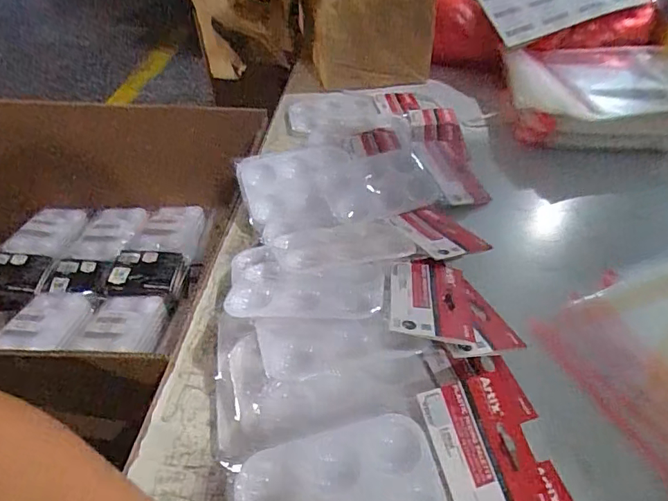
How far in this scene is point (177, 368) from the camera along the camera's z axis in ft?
1.380

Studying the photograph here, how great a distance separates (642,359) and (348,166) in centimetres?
34.7

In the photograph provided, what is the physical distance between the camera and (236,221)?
0.559 metres

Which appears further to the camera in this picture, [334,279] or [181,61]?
[181,61]

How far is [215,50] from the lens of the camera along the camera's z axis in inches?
37.38

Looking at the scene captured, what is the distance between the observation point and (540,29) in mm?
703

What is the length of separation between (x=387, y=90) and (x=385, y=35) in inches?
3.11

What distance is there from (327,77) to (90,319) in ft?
1.973

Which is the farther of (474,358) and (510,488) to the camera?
(474,358)

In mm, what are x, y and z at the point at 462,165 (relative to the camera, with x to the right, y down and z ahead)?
(160, -106, 610)

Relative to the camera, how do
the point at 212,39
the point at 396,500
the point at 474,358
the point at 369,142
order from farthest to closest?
the point at 212,39
the point at 369,142
the point at 474,358
the point at 396,500

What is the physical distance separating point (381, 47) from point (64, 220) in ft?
1.938

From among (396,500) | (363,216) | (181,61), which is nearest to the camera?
(396,500)

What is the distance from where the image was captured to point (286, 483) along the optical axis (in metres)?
0.306

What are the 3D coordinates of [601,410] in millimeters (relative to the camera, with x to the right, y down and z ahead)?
(213, 127, 382)

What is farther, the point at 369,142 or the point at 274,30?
the point at 274,30

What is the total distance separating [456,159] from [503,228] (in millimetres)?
112

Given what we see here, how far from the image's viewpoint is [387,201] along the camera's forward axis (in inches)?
21.02

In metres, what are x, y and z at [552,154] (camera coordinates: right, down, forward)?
(0.286, -0.126, 0.633)

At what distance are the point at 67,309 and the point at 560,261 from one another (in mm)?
654

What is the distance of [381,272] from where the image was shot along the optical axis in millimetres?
417

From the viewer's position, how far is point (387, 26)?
0.719 metres

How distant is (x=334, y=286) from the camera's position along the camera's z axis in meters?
0.404
